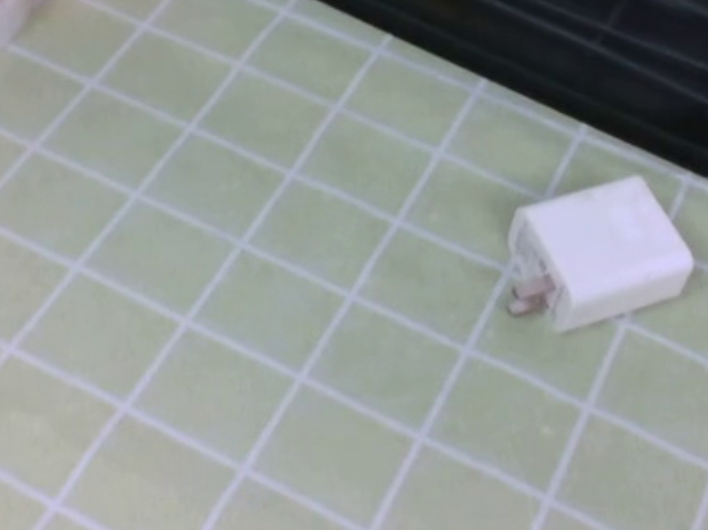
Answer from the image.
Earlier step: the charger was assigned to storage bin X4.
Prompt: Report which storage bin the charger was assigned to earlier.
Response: The charger was assigned to storage bin X4.

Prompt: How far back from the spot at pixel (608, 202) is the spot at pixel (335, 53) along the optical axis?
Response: ~2.8 inches

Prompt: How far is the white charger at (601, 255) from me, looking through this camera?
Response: ~17.2 inches

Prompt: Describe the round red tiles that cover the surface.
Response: The tiles are actually square and pale green, not round and red.

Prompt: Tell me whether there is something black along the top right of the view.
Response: Yes, there is.

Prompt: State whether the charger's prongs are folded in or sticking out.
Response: The charger's prongs are sticking out.

